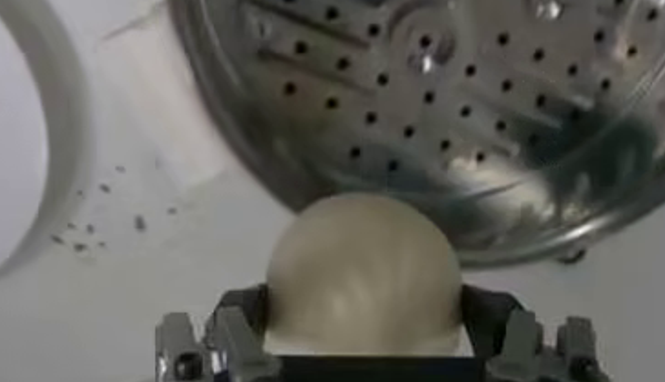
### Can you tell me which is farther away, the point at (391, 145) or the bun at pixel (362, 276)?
The point at (391, 145).

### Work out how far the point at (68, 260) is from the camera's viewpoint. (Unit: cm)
51.7 cm.

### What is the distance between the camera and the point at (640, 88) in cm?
32.2 cm.

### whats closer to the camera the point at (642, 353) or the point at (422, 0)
The point at (422, 0).

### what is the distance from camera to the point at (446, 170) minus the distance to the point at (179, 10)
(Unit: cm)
12.1 cm.

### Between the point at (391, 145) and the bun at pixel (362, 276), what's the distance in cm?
13.8 cm.

